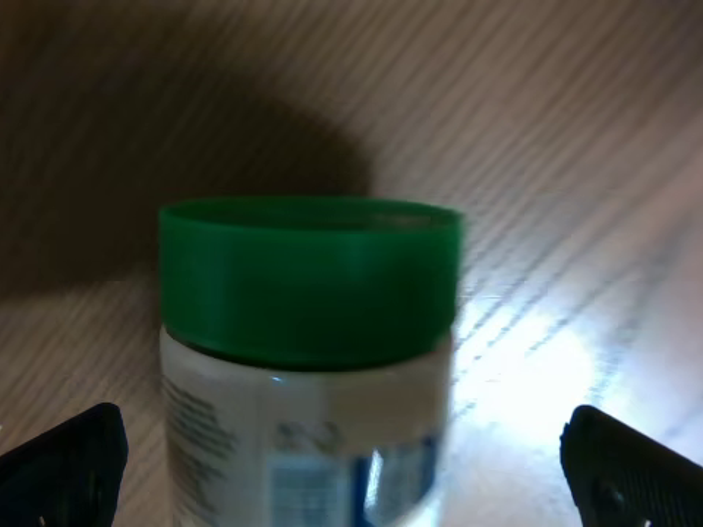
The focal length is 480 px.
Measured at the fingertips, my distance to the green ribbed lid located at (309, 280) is 3.7 centimeters.
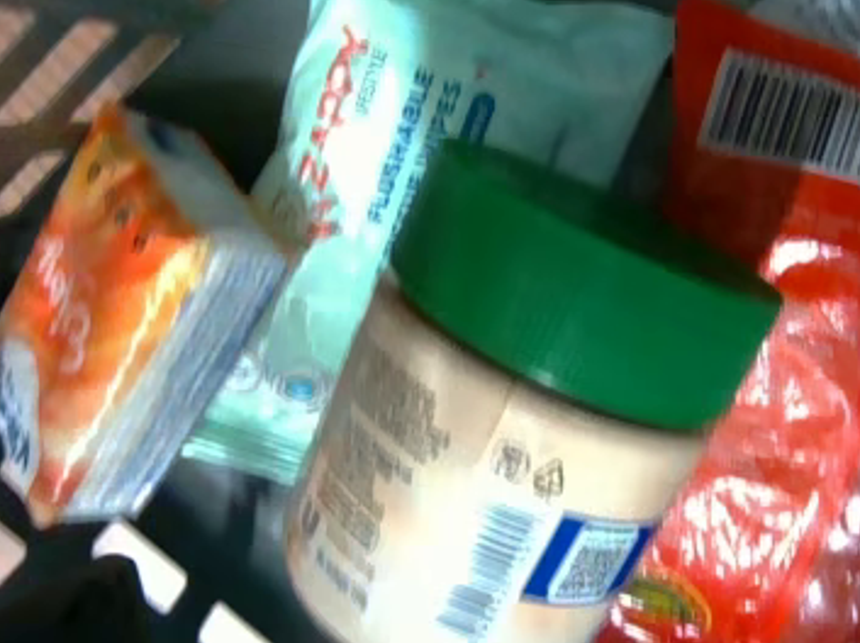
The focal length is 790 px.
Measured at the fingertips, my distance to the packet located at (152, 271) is 9.2 centimeters.
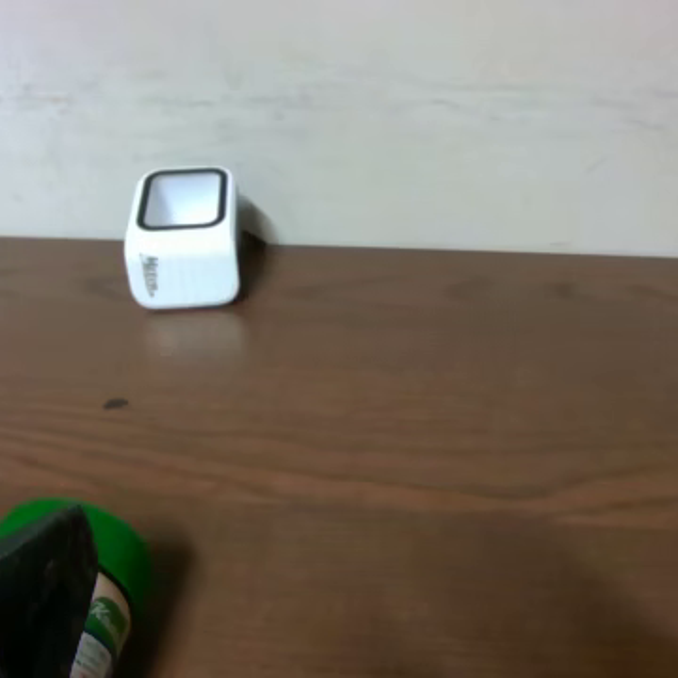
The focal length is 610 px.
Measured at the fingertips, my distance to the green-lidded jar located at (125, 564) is 19.4 centimeters.
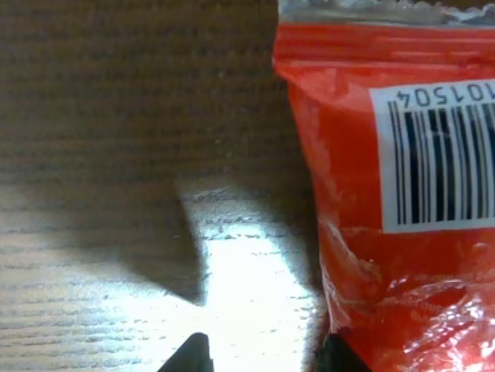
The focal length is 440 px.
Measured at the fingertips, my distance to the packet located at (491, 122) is 6.6 centimeters.
